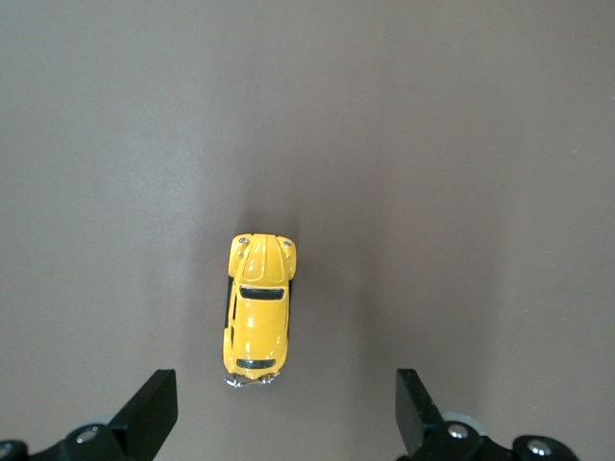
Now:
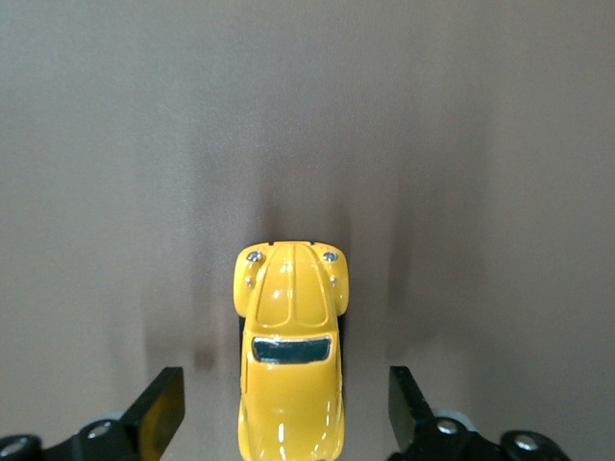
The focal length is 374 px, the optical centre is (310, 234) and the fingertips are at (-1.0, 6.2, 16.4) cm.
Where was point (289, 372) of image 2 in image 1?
[260, 305]
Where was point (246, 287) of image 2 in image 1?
[238, 257]
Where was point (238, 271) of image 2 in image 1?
[233, 247]
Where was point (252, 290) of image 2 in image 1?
[241, 259]
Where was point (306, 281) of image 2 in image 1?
[272, 257]
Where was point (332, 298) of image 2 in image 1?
[286, 267]
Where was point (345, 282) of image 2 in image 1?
[294, 260]
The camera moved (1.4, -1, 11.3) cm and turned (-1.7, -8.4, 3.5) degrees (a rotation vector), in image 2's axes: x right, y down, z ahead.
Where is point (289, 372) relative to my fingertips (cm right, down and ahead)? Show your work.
In image 1: (260, 305)
Lens distortion: small
With the camera's turn undone = (260, 305) rotated by (1.7, 8.4, -3.5) degrees = (319, 294)
Shift in y = 294 - 372 = -78 px
Pixels from centre = 294 - 234 = 60 px
Depth = (focal length · move down - pixels from centre · move ahead) / shift = (374 · (-1) - 60 · 11.3) / (-78) = (-374 - 678) / (-78) = -1052 / (-78) = 13.5 cm
Right of the camera = (x - centre x) · depth / focal length = (289 - 310) · 13.5 / 374 = -0.8 cm
Down from the camera = (y - centre y) · depth / focal length = (372 - 234) · 13.5 / 374 = 5.0 cm
From the fingertips = (right, down, depth) - fingertips = (-0.8, 5.0, 13.5) - (-1.0, 6.2, 16.4) = (0.2, -1.2, -2.9) cm
Between the fingers? maybe
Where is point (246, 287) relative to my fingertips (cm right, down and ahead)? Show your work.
In image 1: (238, 257)
Lens distortion: small
With the camera's turn undone = (238, 257) rotated by (1.7, 8.4, -3.5) degrees = (295, 248)
Shift in x = 295 - 246 = 49 px
Pixels from centre = 295 - 310 = -15 px
Depth = (focal length · move right - pixels from centre · move ahead) / shift = (374 · 1.4 - (-15) · 11.3) / 49 = (523.6 - (-169.5)) / 49 = 693.1 / 49 = 14.1 cm
Right of the camera = (x - centre x) · depth / focal length = (246 - 310) · 14.1 / 374 = -2.4 cm
Down from the camera = (y - centre y) · depth / focal length = (287 - 234) · 14.1 / 374 = 2.0 cm
From the fingertips = (right, down, depth) - fingertips = (-2.4, 2.0, 14.1) - (-1.0, 6.2, 16.4) = (-1.4, -4.2, -2.3) cm
Between the fingers? no
